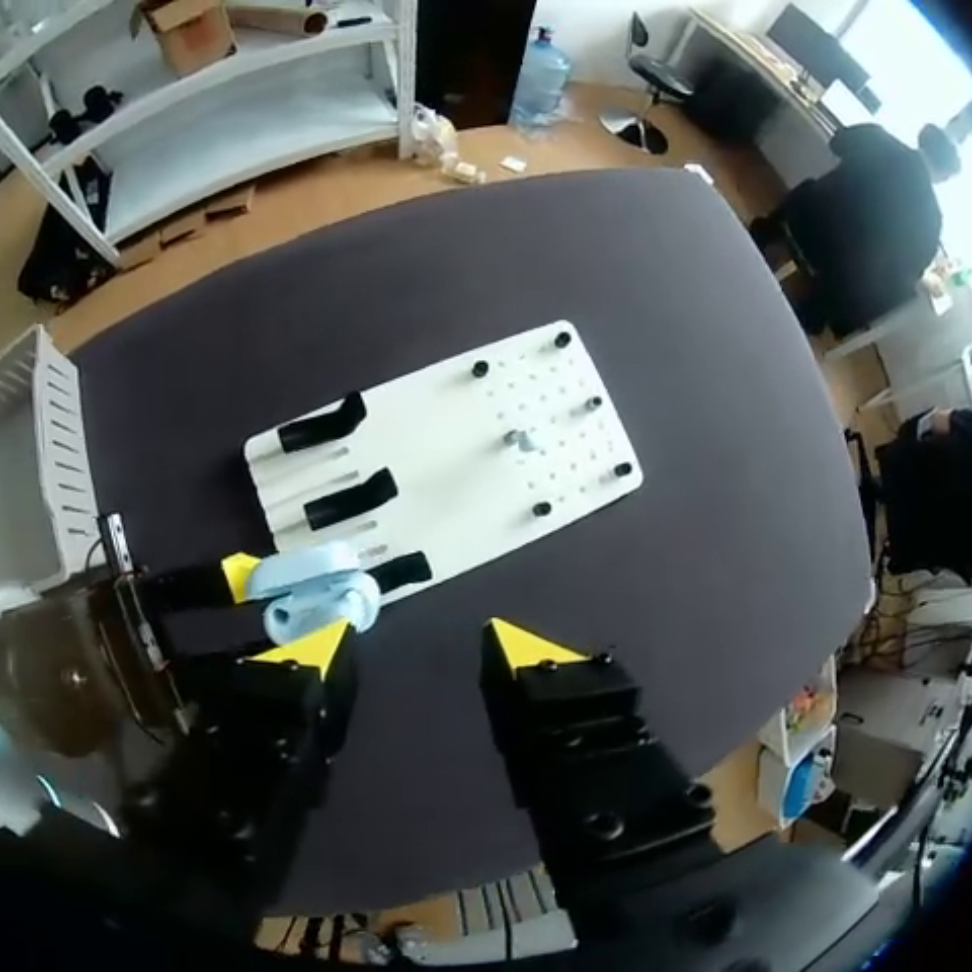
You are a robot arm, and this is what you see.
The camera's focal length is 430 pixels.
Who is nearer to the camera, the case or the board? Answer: The case, by the look of it.
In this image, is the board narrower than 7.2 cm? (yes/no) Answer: No
